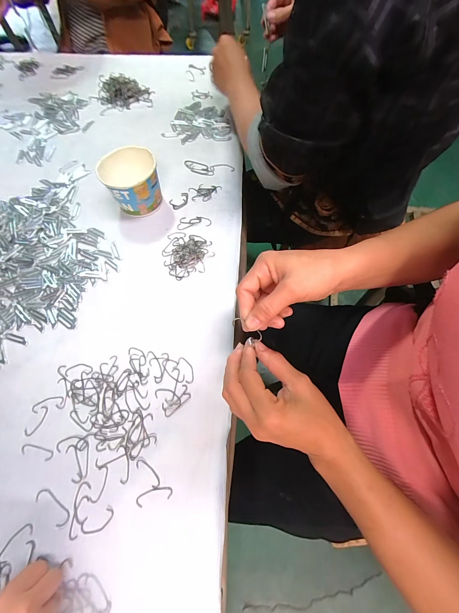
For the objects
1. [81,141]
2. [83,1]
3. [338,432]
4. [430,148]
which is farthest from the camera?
[83,1]

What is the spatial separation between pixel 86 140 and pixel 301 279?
585mm

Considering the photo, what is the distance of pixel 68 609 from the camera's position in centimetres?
25.2

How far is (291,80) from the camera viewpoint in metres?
0.29

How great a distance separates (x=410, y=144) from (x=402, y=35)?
0.16 meters

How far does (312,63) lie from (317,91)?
0.03 meters

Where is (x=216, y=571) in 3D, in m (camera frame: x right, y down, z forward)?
(-0.014, 0.276, 0.263)

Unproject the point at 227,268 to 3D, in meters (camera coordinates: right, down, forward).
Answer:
(-0.004, -0.062, 0.409)

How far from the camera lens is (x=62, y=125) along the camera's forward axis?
55.2 centimetres

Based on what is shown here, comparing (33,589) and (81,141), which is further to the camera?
(81,141)

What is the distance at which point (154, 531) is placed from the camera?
0.28 m

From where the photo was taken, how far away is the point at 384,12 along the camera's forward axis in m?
0.23

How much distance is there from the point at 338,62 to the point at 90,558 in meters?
0.58

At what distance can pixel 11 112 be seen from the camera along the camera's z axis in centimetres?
57.0

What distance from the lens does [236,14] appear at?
1958 millimetres

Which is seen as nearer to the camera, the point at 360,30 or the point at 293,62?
the point at 360,30

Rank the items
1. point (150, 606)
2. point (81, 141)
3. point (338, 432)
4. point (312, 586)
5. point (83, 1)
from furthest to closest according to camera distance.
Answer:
point (312, 586)
point (83, 1)
point (81, 141)
point (150, 606)
point (338, 432)

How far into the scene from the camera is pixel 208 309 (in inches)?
14.99

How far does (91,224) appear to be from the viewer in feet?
1.46

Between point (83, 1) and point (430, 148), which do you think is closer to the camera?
point (430, 148)

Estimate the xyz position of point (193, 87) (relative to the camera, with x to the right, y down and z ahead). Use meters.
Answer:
(-0.085, -0.520, 0.598)

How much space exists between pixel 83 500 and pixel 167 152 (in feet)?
1.92
